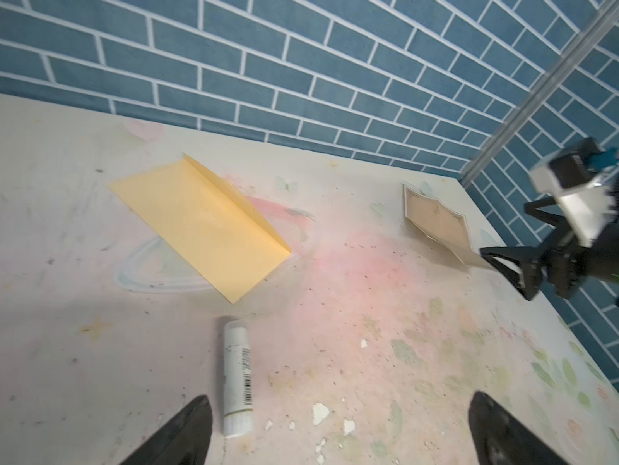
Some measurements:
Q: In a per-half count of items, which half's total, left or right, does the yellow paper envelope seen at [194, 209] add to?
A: left
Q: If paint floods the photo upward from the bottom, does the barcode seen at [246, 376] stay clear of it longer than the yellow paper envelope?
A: no
